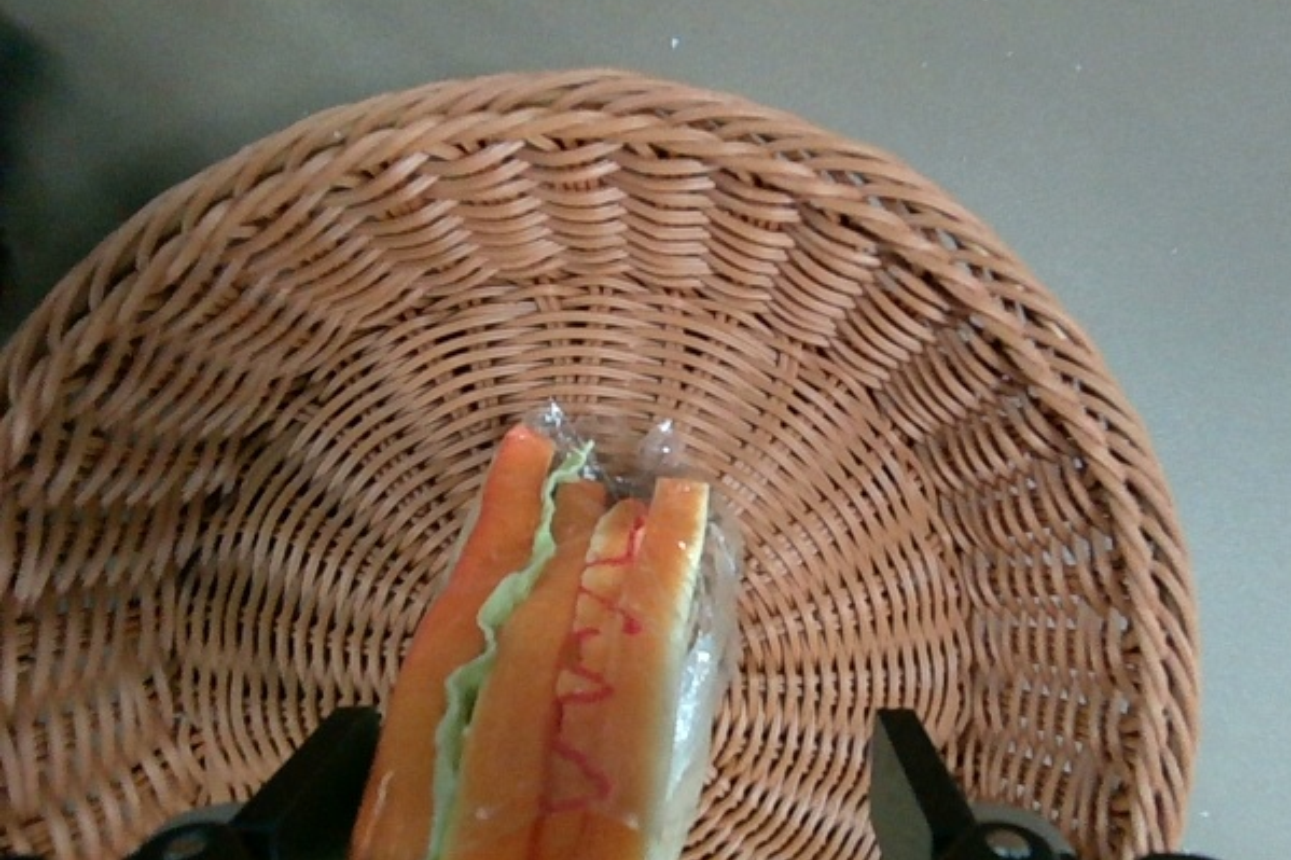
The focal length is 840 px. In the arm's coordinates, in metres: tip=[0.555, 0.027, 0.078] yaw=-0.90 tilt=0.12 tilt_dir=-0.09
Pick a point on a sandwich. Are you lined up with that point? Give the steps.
Sandwich: pixel (561, 686)
Spot straight below the gripper: (633, 727)
Offset right in the picture ≈ -0.012 m
Offset up in the picture ≈ 0.017 m
Picture right, in the arm's axes = (cos(yaw), sin(yaw)) = (cos(-0.90), sin(-0.90)) = (0.622, -0.783)
Picture up, in the arm's axes = (-sin(yaw), cos(yaw)) = (0.783, 0.622)
Move = offset right × picture right + offset up × picture up = -0.012 × (0.622, -0.783) + 0.017 × (0.783, 0.622) = (0.006, 0.020) m
Goal = tip + move = (0.555, 0.027) + (0.006, 0.020) = (0.561, 0.047) m
Distance to move = √(0.006² + 0.020²) = 0.021 m
Lined up (within 0.02 m)? 0.021 ≥ 0.02, so no
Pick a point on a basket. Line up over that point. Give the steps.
Basket: pixel (970, 473)
Spot straight below the gripper: (633, 727)
Offset right in the picture ≈ 0.089 m
Offset up in the picture ≈ 0.043 m
Picture right, in the arm's axes = (cos(yaw), sin(yaw)) = (cos(-0.90), sin(-0.90)) = (0.622, -0.783)
Picture up, in the arm's axes = (-sin(yaw), cos(yaw)) = (0.783, 0.622)
Move = offset right × picture right + offset up × picture up = 0.089 × (0.622, -0.783) + 0.043 × (0.783, 0.622) = (0.089, -0.043) m
Goal = tip + move = (0.555, 0.027) + (0.089, -0.043) = (0.644, -0.016) m
Distance to move = √(0.089² + (-0.043)²) = 0.099 m
Lined up before the move (within 0.02 m)? 0.099 ≥ 0.02, so no
